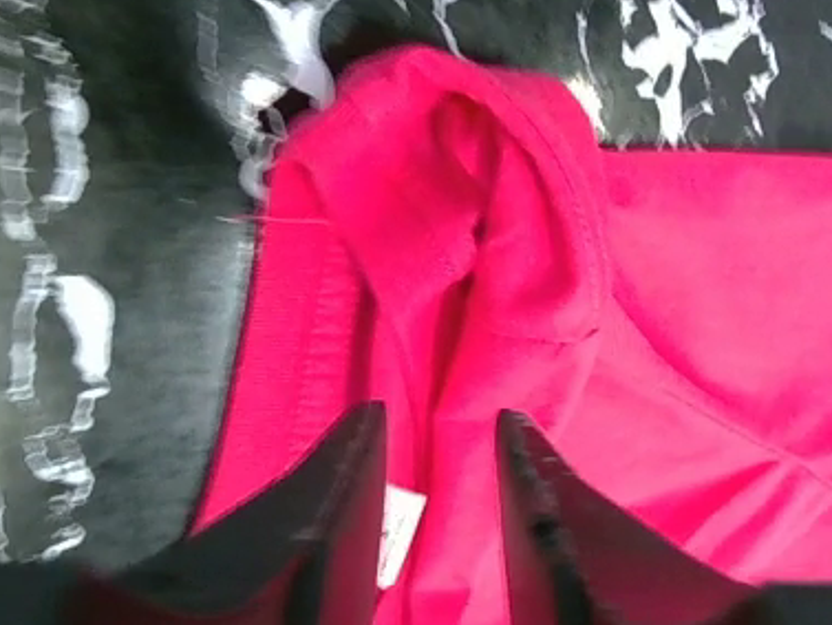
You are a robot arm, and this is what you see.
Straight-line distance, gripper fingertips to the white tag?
81 mm.
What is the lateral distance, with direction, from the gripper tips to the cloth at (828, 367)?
Close to 129 mm to the right.
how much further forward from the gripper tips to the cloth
The cloth: 92 mm.
